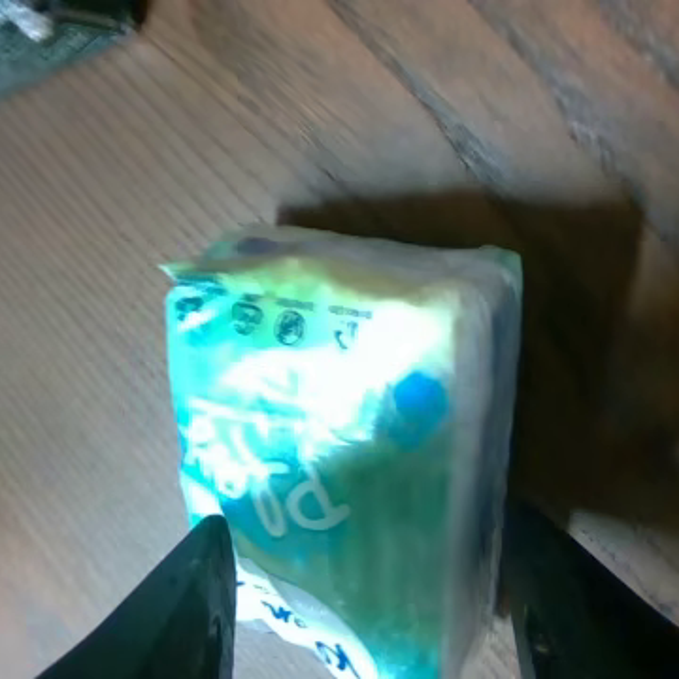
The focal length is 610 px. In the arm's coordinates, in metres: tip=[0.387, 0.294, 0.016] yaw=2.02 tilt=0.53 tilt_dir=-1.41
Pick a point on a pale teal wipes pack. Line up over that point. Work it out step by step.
Pale teal wipes pack: pixel (344, 336)
Going straight down, the gripper lands at: (351, 561)
Offset right in the image ≈ 0.006 m
Offset up in the image ≈ 0.039 m
Image right, in the arm's axes = (cos(yaw), sin(yaw)) = (cos(2.02), sin(2.02)) = (-0.434, 0.901)
Image up, in the arm's axes = (-sin(yaw), cos(yaw)) = (-0.901, -0.434)
Move = offset right · image right + offset up · image up = 0.006 · (-0.434, 0.901) + 0.039 · (-0.901, -0.434) = (-0.038, -0.012) m
Target = tip + move = (0.387, 0.294) + (-0.038, -0.012) = (0.349, 0.282) m
Length of the move = √((-0.038)² + (-0.012)²) = 0.040 m
Already lined up (within 0.02 m)? 0.040 ≥ 0.02, so no
